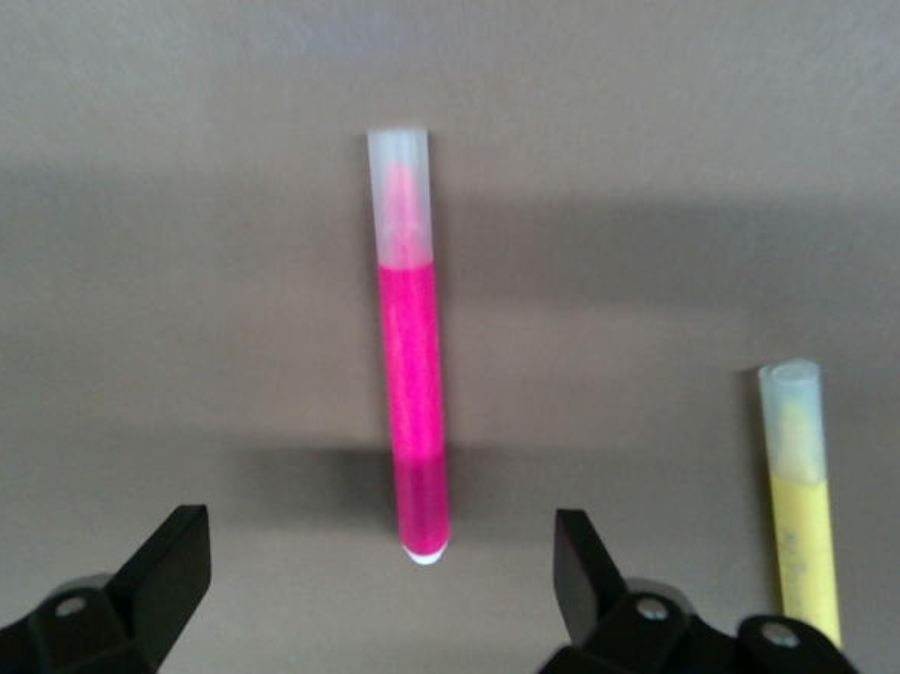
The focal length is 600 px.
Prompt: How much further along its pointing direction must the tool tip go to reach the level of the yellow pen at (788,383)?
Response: 0.01m

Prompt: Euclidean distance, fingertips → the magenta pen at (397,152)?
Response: 0.10m

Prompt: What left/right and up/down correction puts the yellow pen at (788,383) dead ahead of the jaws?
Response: right by 0.12m and up by 0.04m

